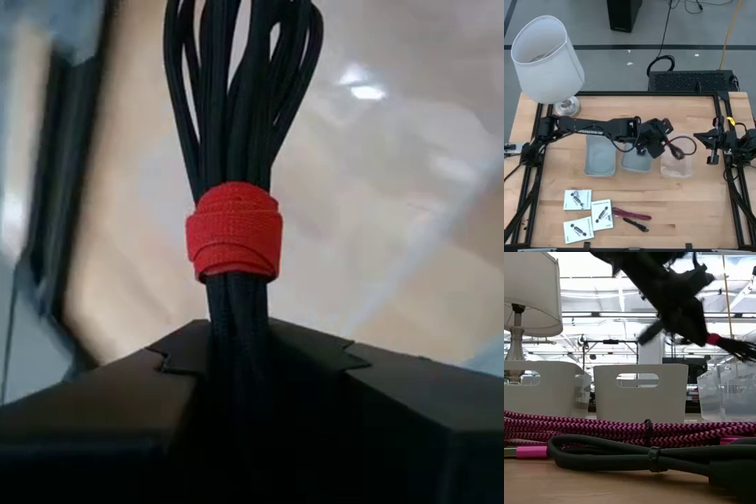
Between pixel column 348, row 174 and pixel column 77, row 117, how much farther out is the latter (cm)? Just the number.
12.0
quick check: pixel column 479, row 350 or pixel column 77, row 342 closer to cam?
pixel column 479, row 350
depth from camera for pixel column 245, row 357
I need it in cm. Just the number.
8.9
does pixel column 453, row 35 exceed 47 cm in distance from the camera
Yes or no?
No.
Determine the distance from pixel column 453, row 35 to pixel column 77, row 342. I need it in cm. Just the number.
42.0
